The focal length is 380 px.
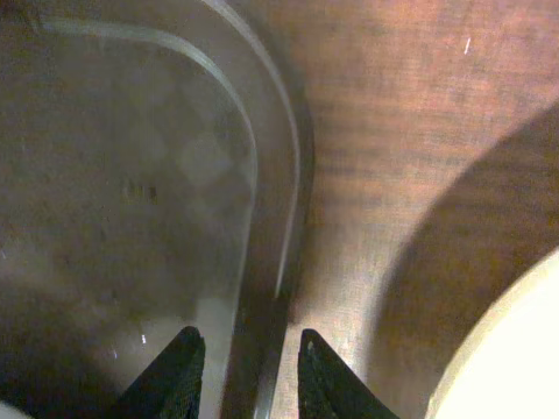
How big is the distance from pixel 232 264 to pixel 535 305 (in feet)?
0.260

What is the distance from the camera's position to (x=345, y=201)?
10.2 cm

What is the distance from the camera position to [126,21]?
9.5 centimetres

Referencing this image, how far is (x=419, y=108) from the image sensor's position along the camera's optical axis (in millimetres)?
98

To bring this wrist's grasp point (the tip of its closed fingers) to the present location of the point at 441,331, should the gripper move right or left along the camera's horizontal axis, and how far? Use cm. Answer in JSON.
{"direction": "right", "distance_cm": 5.2}

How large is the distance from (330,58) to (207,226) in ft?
0.178

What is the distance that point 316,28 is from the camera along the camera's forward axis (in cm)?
9.6

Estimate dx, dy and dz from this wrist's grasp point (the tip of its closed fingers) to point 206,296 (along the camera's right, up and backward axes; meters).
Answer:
(-0.012, 0.010, -0.010)

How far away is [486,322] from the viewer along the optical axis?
10.4 centimetres

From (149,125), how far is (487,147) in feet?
0.286

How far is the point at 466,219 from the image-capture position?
10.1 centimetres

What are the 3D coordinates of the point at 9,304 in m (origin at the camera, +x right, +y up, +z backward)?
(-0.082, -0.029, -0.108)

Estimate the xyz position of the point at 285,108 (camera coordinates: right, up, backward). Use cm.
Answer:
(0.1, 2.6, -9.8)

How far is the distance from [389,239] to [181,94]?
0.221 ft

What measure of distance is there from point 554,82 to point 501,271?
0.048 metres

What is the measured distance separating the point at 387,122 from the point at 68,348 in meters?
0.112

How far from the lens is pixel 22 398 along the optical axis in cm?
11.1

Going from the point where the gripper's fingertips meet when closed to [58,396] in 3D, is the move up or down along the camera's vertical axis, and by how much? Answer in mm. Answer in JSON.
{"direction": "down", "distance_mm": 24}

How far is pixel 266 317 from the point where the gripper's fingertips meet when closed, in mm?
12

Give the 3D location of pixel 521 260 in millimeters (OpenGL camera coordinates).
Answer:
(62, -13, -102)

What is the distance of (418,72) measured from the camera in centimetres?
9.7

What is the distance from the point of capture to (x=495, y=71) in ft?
0.317
